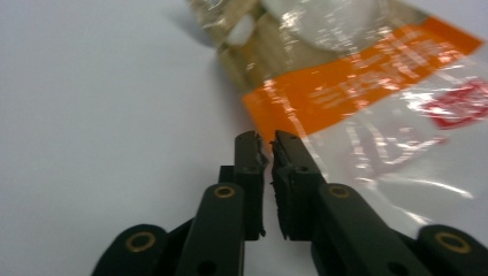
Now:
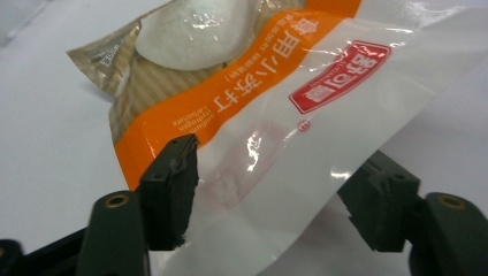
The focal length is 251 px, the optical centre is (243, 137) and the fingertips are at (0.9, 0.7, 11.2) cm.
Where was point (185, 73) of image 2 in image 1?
[315, 48]
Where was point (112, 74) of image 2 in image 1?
[217, 16]
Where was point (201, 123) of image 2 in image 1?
[333, 103]
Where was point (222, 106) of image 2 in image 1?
[351, 93]
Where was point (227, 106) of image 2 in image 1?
[357, 94]
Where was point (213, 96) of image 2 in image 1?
[341, 79]
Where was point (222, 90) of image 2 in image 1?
[349, 77]
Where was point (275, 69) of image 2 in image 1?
[401, 76]
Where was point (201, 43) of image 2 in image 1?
[329, 24]
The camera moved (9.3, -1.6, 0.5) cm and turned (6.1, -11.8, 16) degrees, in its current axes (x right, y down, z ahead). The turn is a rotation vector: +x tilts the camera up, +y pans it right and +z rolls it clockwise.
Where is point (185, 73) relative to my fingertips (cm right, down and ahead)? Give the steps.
Same point in image 1: (315, 48)
Lens distortion: small
Without the rotation = (315, 48) rotated by (-6.1, 11.8, -16) degrees = (345, 48)
Parallax in x = 345 − 185 = 160 px
Pixels from centre = 345 − 243 = 102 px
Depth = (focal length × move right − pixels from centre × move ahead) / parallax = (251 × 9.3 − 102 × 0.5) / 160 = (2334.3 − 51) / 160 = 2283.3 / 160 = 14.3 cm
Right of the camera = (x − centre x) × depth / focal length = (185 − 243) × 14.3 / 251 = -3.3 cm
Down from the camera = (y − centre y) × depth / focal length = (73 − 137) × 14.3 / 251 = -3.6 cm
From the fingertips = (right, down, depth) − fingertips = (-3.3, -3.6, 14.3) − (0.9, 0.7, 11.2) = (-4.2, -4.3, 3.1) cm
Between the fingers? no
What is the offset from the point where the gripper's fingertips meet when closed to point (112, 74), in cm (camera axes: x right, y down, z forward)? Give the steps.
Same point in image 1: (217, 16)
Lens distortion: small
Without the rotation = (217, 16) rotated by (-6.1, 11.8, -16) degrees = (241, 53)
Parallax in x = 241 − 112 = 129 px
Pixels from centre = 241 − 243 = -2 px
Depth = (focal length × move right − pixels from centre × move ahead) / parallax = (251 × 9.3 − (-2) × 0.5) / 129 = (2334.3 − (-1)) / 129 = 2335.3 / 129 = 18.1 cm
Right of the camera = (x − centre x) × depth / focal length = (112 − 243) × 18.1 / 251 = -9.4 cm
Down from the camera = (y − centre y) × depth / focal length = (74 − 137) × 18.1 / 251 = -4.5 cm
From the fingertips = (right, down, depth) − fingertips = (-9.4, -4.5, 18.1) − (0.9, 0.7, 11.2) = (-10.3, -5.2, 6.9) cm
Between the fingers? no
